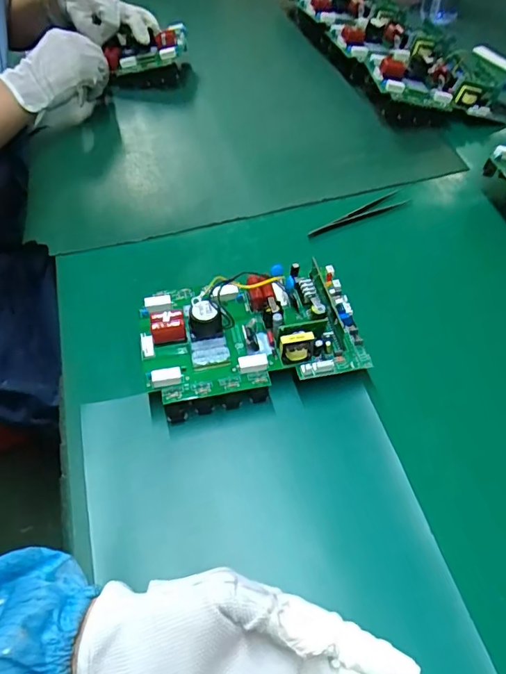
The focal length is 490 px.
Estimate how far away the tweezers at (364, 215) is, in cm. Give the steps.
Opposite edges: (309, 238), (404, 200)
Actual size across the line of sight ≈ 11.3 cm
Size in pixels = √((404 − 309)² + (238 − 200)²) = 102 px
Distance = focal length × actual size / size in pixels = 490 × 11.3 / 102 = 54.3 cm
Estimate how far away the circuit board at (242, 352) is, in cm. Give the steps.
Opposite edges: (143, 367), (352, 308)
Actual size across the line of sight ≈ 18.1 cm
Size in pixels = √((352 − 143)² + (367 − 308)²) = 217 px
Distance = focal length × actual size / size in pixels = 490 × 18.1 / 217 = 40.9 cm
